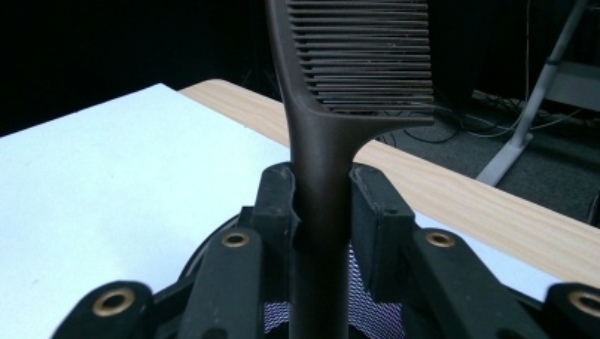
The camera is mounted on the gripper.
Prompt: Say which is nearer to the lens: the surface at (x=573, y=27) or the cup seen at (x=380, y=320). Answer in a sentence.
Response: Between the surface at (x=573, y=27) and the cup seen at (x=380, y=320), the lens is nearest to the cup seen at (x=380, y=320).

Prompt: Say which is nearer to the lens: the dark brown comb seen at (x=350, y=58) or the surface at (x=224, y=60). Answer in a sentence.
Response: Between the dark brown comb seen at (x=350, y=58) and the surface at (x=224, y=60), the lens is nearest to the dark brown comb seen at (x=350, y=58).

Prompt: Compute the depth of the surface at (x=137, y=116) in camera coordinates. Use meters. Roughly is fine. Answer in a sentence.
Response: The distance between the lens and the surface at (x=137, y=116) is 0.40 m.

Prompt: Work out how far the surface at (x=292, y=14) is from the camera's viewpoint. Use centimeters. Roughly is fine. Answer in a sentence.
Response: From the viewpoint of this photo, the surface at (x=292, y=14) is 10 cm away.

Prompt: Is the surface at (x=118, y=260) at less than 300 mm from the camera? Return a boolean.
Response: True

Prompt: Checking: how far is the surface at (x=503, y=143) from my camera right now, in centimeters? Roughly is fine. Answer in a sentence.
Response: From the viewpoint of this photo, the surface at (x=503, y=143) is 147 cm away.

